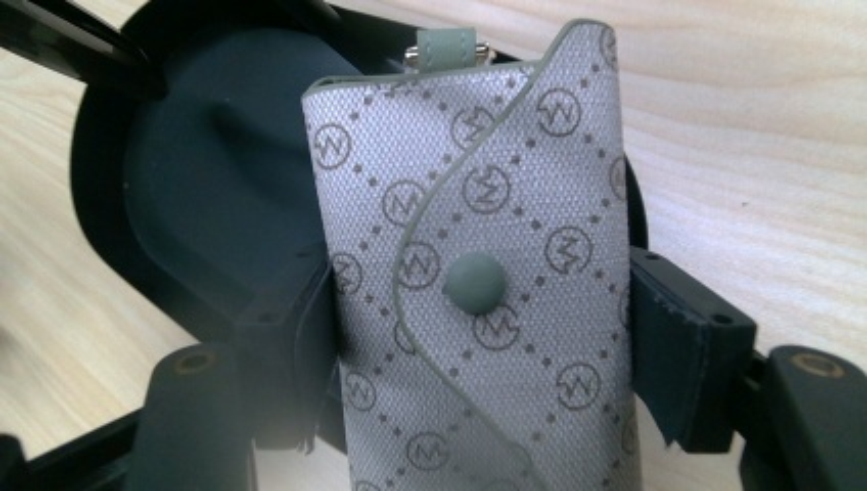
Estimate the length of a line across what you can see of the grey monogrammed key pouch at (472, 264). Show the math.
Physical span ≈ 5.2 cm
Edge pixels: (336, 275), (625, 253)
Apparent span = sqrt((625 - 336)^2 + (275 - 253)^2) = 290 px
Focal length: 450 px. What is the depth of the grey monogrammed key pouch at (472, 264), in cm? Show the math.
Depth = focal length * physical span / apparent span = 450 * 5.2 / 290 = 8.1 cm
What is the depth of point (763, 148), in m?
0.144
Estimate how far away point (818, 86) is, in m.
0.141
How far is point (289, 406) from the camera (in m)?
0.069
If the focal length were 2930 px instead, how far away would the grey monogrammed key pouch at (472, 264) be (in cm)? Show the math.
Depth = focal length * physical span / apparent span = 2930 * 5.2 / 290 = 52.5 cm
